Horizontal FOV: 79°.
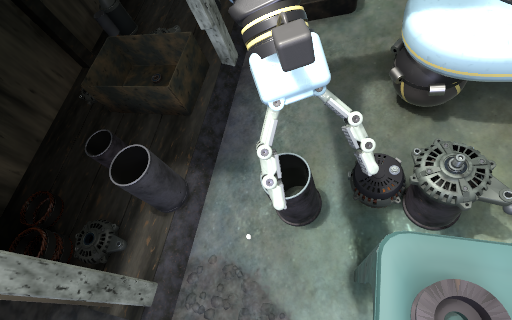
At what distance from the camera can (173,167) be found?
96.2cm

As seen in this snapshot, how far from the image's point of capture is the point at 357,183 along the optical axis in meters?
0.73

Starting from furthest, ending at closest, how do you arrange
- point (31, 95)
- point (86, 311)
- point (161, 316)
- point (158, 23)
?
point (158, 23) > point (31, 95) > point (86, 311) > point (161, 316)

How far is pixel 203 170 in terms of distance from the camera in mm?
952

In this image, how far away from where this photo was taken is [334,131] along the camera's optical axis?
91.1 centimetres

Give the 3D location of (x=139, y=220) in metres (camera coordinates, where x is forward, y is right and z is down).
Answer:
(0.908, -0.340, 0.176)

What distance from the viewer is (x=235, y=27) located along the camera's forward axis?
1192 millimetres

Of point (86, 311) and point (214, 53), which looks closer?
point (86, 311)

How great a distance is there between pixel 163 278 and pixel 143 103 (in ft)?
1.83

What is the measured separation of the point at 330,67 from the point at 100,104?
0.86 metres

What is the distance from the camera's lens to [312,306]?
0.72 metres

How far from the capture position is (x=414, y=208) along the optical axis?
694 millimetres

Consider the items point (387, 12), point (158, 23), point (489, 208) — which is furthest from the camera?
point (158, 23)

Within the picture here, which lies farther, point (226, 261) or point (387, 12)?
point (387, 12)

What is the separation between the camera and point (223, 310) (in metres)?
0.77

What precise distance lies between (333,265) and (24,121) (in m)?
1.16

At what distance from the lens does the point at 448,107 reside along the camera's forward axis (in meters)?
0.85

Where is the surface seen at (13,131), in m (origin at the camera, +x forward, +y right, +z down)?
(1.090, -0.848, -0.100)

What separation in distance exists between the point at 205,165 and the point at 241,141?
136 mm

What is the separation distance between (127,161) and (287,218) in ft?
1.44

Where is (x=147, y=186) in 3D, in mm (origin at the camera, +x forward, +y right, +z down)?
(753, -262, 64)

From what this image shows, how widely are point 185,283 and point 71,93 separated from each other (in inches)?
37.04
